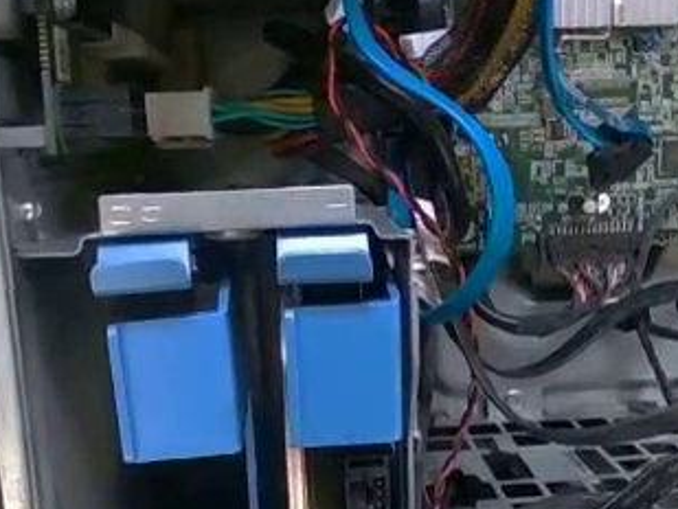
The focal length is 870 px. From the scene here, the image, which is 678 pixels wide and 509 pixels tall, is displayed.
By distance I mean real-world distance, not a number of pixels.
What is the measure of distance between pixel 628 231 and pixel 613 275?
0.051 feet

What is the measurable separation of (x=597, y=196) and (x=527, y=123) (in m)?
0.034

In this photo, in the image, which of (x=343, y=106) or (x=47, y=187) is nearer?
(x=47, y=187)

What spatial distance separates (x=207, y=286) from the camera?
0.515 feet

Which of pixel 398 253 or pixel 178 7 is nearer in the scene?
pixel 398 253

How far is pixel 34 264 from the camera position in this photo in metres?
0.147

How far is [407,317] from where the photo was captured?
0.512 ft

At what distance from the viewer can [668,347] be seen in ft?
1.010

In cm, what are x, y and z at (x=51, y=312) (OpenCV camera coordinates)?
(-5.3, 1.1, 15.7)

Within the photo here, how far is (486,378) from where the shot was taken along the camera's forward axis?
29.7 centimetres

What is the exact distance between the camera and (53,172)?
16.0 cm

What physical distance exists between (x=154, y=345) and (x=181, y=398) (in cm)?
1.1

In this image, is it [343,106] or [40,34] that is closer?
[40,34]

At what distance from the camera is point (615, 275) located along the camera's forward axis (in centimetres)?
28.9

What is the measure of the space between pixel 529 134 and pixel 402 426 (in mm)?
152

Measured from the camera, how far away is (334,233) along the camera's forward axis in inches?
5.92

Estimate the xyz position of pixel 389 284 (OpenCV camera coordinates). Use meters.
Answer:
(0.009, 0.005, 0.156)

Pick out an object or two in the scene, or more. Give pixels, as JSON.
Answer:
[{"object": "blue wire", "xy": [457, 115]}]
